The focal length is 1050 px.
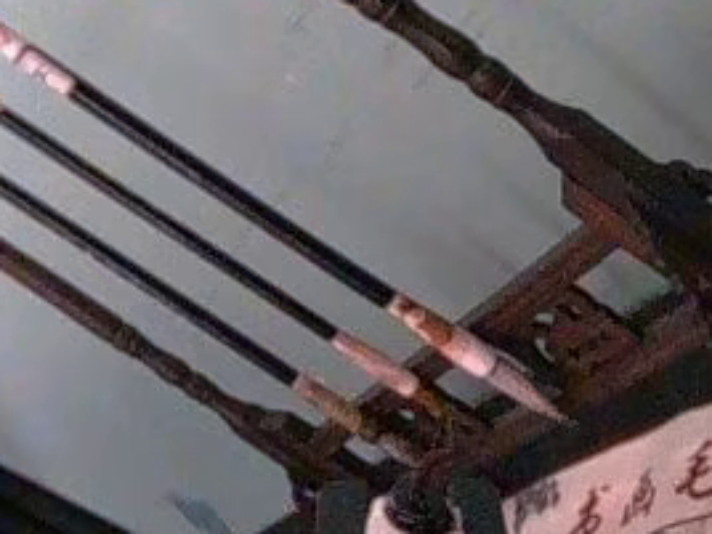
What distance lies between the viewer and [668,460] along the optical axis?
1.366 ft

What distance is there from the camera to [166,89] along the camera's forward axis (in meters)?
0.533

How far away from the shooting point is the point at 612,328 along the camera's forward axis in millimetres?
362

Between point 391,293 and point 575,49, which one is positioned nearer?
point 391,293

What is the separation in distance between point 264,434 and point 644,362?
0.199 meters

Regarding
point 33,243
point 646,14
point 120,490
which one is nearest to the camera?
point 646,14

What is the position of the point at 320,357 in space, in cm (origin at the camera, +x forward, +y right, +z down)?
(68.3, -2.3, 5.7)

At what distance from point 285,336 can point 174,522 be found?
16.24 inches

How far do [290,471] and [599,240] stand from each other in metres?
0.226

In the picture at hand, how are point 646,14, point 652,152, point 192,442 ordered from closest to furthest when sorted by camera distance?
point 646,14 < point 652,152 < point 192,442

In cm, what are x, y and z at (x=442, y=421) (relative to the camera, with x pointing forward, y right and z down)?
(44.4, 3.6, 6.4)

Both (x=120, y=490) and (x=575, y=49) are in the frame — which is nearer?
(x=575, y=49)

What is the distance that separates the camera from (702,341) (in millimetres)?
346

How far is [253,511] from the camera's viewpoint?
93.4 cm

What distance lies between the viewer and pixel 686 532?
1.247 feet

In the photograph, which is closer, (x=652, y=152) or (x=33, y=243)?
(x=652, y=152)

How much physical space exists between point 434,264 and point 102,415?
0.435 m

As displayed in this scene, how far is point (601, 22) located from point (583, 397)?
147 millimetres

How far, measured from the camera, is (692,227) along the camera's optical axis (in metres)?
0.311

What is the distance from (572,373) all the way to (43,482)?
794 mm

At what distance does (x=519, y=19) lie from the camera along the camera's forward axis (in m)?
0.422

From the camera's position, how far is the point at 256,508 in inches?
36.50

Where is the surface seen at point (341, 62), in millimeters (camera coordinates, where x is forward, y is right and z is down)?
(478, -7, -95)
